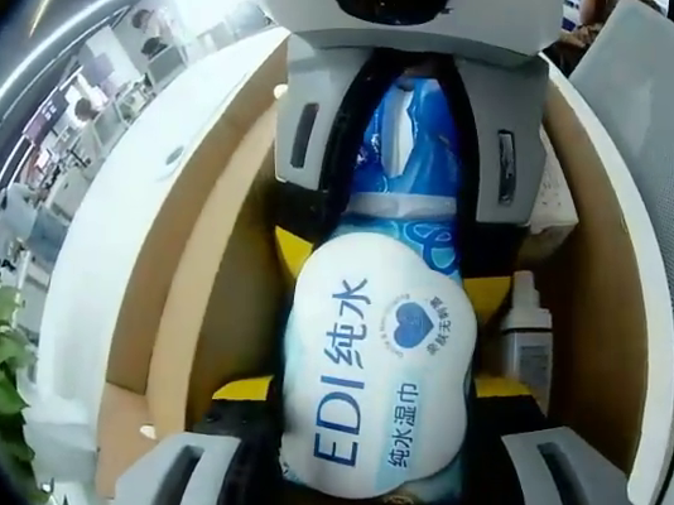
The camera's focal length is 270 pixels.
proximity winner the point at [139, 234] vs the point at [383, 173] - The point at [383, 173].
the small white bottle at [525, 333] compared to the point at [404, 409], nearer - The point at [404, 409].
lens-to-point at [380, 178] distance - 0.132 m.
